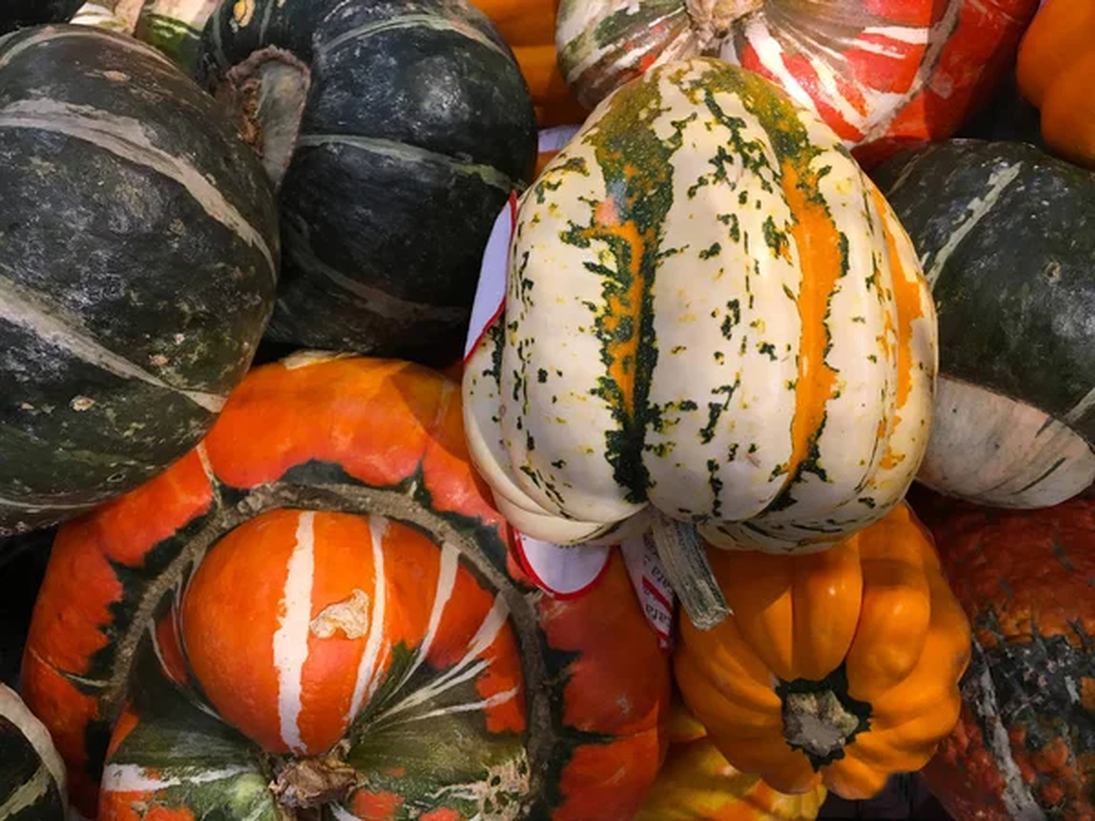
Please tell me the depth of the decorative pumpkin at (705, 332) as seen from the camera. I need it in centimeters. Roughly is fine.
36 cm or so.

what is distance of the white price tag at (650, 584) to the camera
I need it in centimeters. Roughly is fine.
The white price tag at (650, 584) sits about 45 cm away.

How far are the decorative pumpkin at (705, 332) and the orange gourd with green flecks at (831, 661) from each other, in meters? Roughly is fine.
It's about 0.12 m.

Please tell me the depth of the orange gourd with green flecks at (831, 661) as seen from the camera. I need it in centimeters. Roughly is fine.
Roughly 43 cm from the viewpoint.

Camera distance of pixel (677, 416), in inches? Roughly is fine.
About 14 in.

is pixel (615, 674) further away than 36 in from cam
no

